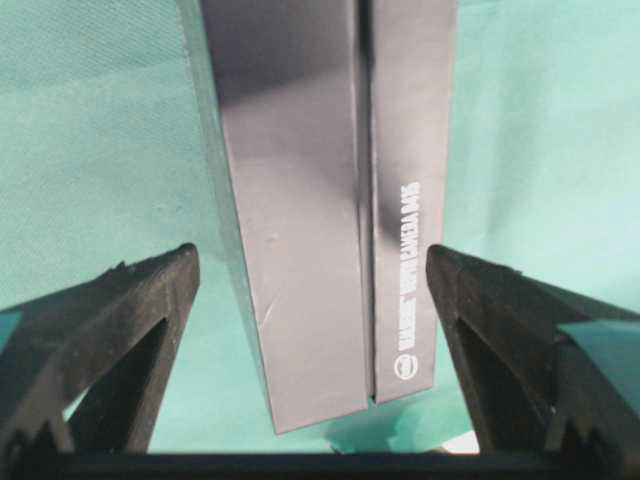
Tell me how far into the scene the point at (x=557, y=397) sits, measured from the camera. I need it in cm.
About 9.3 centimetres.
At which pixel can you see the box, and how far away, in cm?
(x=320, y=200), 15.4 centimetres
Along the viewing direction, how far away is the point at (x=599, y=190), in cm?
Approximately 30.3 centimetres.
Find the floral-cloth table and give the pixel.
I can't spot any floral-cloth table.
